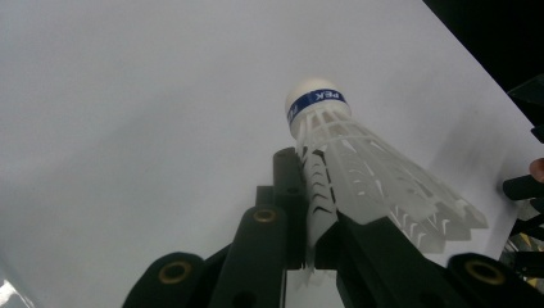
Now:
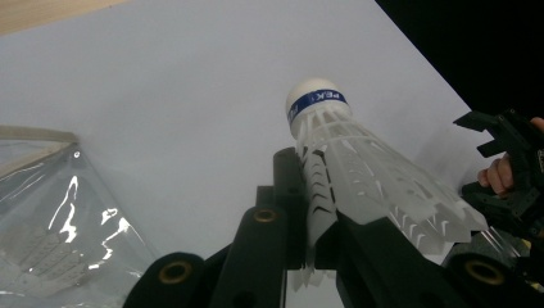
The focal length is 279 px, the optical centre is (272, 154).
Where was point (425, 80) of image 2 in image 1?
[445, 49]
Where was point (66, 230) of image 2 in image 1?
out of view
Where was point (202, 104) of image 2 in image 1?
[145, 73]
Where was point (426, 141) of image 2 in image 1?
[453, 125]
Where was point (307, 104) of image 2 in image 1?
moved
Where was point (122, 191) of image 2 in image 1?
out of view
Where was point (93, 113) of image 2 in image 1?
out of view
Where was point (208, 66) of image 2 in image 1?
[157, 19]
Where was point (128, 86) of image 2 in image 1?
[21, 42]
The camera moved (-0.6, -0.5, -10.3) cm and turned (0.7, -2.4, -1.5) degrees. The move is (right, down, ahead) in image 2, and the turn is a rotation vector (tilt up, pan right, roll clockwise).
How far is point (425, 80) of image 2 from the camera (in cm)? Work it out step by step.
Same point in image 1: (445, 49)
Lens distortion: small
Without the rotation = (445, 49) rotated by (-0.7, 2.4, 1.5) degrees = (464, 55)
Parallax in x = 464 - 425 = 39 px
Pixels from centre = 464 - 272 = 192 px
Depth = (focal length × move right - pixels from centre × move ahead) / parallax = (279 × (-0.6) - 192 × (-10.3)) / 39 = (-167.4 - (-1977.6)) / 39 = 1810.2 / 39 = 46.4 cm
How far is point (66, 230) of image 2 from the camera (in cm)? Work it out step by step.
Same point in image 1: out of view, so can't triangulate
Depth by eye ≈ 24.2 cm
